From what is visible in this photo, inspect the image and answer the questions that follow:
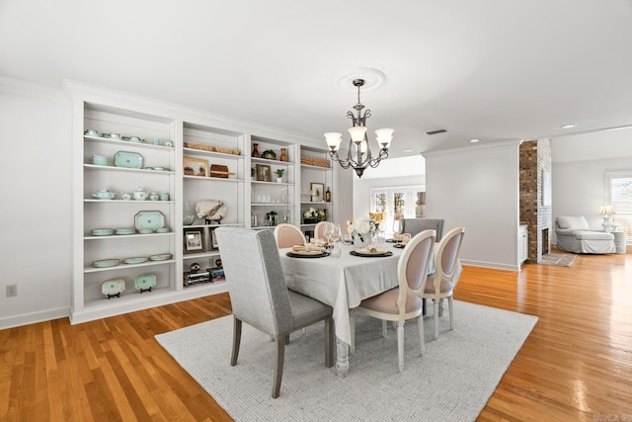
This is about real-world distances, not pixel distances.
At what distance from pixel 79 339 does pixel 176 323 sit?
760 mm

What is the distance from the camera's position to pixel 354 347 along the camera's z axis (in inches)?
92.5

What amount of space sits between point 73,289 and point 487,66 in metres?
4.34

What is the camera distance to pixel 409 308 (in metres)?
2.20

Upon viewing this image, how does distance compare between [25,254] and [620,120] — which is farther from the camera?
[620,120]

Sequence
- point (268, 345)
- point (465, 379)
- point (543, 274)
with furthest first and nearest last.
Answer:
point (543, 274), point (268, 345), point (465, 379)

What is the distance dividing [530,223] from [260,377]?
6.17 metres

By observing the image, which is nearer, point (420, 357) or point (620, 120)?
point (420, 357)

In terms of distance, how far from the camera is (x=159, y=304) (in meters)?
3.55

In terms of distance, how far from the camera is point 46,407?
176 centimetres

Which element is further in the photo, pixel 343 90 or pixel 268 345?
pixel 343 90

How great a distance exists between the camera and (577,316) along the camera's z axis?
3178 mm

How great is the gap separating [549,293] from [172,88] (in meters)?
5.16

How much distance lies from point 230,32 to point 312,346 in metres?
2.43

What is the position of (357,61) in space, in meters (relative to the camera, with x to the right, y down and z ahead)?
(0.34, -1.20, 2.49)

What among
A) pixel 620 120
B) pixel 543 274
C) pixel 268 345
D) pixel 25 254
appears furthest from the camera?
pixel 543 274

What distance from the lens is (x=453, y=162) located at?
614 centimetres

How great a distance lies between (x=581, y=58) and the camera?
2.45 m

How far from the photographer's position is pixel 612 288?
14.1 ft

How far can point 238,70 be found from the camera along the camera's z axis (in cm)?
269

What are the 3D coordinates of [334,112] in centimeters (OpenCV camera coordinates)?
(22, -122, 380)

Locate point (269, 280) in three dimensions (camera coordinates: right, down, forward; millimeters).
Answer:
(-273, 402, 1795)

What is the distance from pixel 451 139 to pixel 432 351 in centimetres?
398
